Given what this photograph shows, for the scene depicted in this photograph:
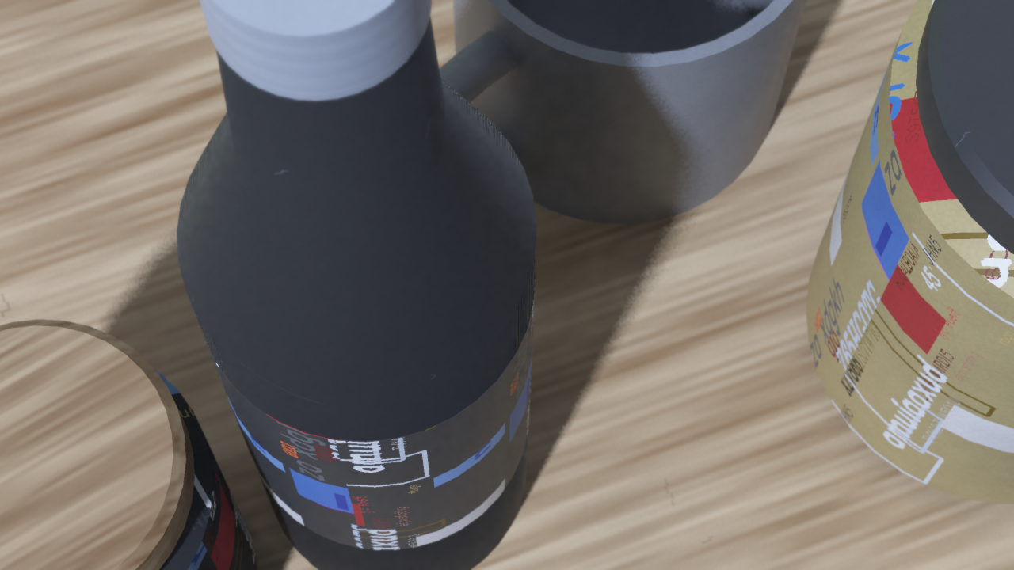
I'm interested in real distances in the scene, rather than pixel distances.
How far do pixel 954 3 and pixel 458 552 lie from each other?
0.160 meters

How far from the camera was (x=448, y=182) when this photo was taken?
298 millimetres

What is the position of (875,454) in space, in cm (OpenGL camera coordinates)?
(8.5, -3.9, -46.2)

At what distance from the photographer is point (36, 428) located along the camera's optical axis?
0.359 m

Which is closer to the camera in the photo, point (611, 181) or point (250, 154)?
point (250, 154)

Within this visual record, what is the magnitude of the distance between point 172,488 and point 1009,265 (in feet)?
0.504

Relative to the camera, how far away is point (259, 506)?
457 millimetres

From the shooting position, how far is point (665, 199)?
1.552 ft

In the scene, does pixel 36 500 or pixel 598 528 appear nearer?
pixel 36 500

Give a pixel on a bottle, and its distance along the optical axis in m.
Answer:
(364, 283), 0.301 m

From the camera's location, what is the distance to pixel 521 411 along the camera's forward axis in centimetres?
38.9

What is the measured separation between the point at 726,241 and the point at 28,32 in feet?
0.599

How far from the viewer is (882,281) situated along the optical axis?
39.5 centimetres

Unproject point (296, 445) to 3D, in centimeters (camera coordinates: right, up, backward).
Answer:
(-3.7, -2.8, -35.3)

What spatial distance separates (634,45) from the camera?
0.497 meters

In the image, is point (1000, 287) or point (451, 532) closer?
point (1000, 287)

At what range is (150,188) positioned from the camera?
0.487m

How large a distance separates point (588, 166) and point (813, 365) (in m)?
0.072
